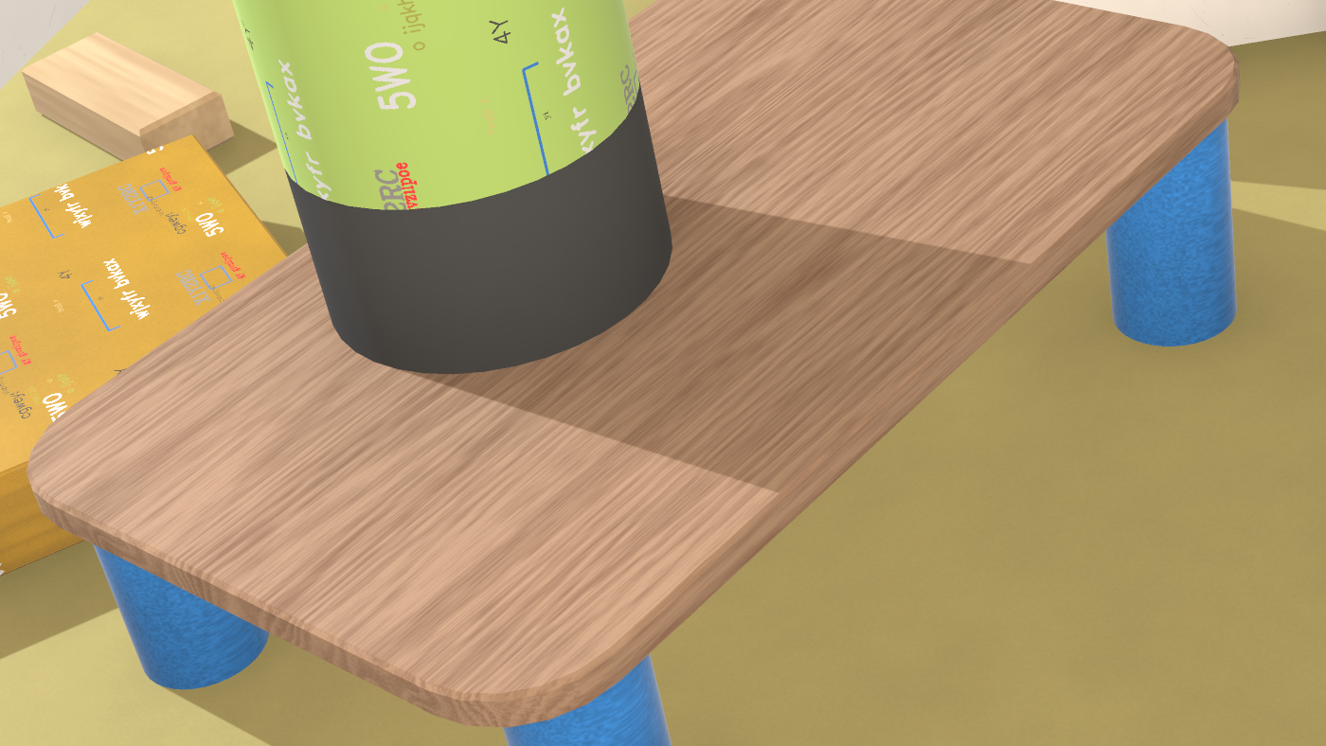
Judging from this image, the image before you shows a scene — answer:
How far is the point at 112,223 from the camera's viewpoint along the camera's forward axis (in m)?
0.649

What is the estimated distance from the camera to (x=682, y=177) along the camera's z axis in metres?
0.544

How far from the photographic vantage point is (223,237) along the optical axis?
0.632 meters

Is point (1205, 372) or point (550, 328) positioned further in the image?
point (1205, 372)

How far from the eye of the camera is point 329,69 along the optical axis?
18.04 inches

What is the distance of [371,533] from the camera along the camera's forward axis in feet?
1.497

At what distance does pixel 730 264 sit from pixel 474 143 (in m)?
0.072

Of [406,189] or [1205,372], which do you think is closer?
[406,189]

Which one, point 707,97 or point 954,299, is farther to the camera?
point 707,97

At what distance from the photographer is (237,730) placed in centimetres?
51.3

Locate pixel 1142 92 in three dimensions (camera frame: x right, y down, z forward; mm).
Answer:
(107, -63, 539)

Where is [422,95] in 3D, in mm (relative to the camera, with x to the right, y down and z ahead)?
(-45, -53, 458)

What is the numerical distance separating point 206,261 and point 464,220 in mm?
169

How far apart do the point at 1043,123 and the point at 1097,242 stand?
79mm

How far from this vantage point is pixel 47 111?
76.5cm

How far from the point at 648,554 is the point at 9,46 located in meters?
0.832

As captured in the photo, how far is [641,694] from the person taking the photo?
0.429 metres

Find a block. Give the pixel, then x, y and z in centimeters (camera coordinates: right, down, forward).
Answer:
(124, 98), at (-16.3, -8.3, 73.3)
